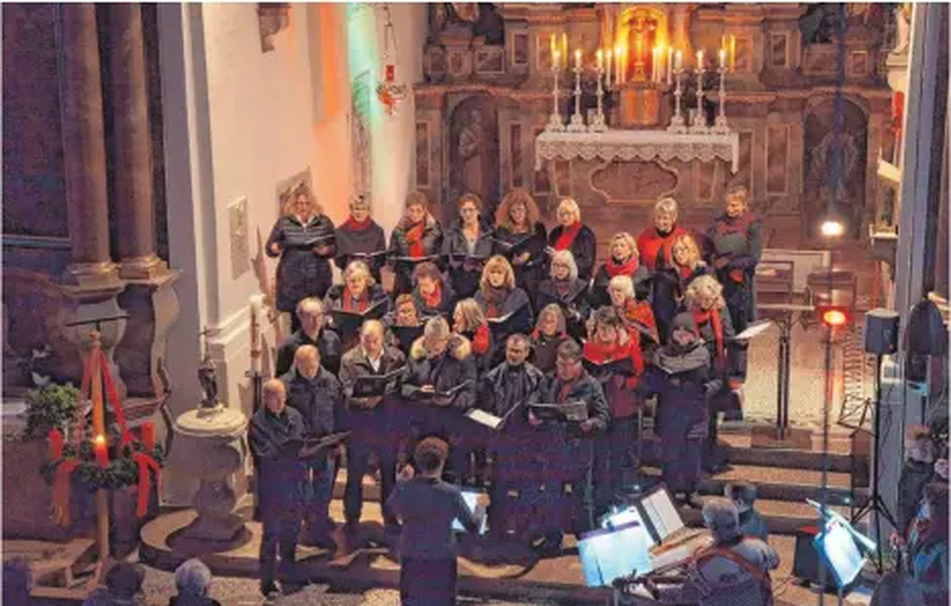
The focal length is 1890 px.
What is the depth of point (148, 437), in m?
12.578
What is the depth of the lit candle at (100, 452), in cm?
1228.1
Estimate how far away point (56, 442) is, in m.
12.289
